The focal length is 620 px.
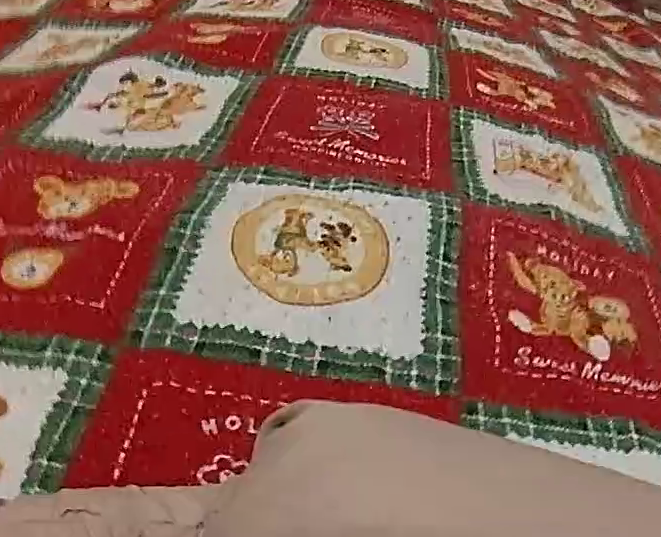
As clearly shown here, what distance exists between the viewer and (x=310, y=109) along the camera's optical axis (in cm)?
28.8

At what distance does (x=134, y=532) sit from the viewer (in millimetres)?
100

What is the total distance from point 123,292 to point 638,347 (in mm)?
173

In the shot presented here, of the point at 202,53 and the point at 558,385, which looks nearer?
the point at 558,385

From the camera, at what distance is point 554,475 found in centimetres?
10.5

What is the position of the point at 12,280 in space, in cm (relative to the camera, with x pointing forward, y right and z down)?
(17.4, -9.9, -0.2)

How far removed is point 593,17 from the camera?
2.331ft

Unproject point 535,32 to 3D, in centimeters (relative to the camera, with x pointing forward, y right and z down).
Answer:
(52.8, 17.6, -23.0)

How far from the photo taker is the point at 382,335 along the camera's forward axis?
179 millimetres

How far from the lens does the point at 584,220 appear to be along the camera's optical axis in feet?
0.842

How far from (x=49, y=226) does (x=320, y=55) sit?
0.205 metres

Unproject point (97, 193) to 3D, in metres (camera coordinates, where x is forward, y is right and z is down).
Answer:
(0.213, -0.084, -0.031)

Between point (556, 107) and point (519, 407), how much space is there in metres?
0.256

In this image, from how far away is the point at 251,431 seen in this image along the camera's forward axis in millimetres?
145

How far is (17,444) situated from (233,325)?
0.223ft

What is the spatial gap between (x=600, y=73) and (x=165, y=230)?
0.415 m

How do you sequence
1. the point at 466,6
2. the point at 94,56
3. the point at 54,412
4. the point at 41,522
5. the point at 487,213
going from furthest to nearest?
1. the point at 466,6
2. the point at 94,56
3. the point at 487,213
4. the point at 54,412
5. the point at 41,522

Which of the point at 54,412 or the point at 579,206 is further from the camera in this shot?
the point at 579,206

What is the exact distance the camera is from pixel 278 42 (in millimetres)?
356

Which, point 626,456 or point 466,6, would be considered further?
point 466,6

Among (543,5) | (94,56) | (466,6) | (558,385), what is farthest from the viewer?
(543,5)

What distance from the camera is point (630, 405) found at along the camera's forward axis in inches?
6.95

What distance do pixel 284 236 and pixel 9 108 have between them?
16.7cm
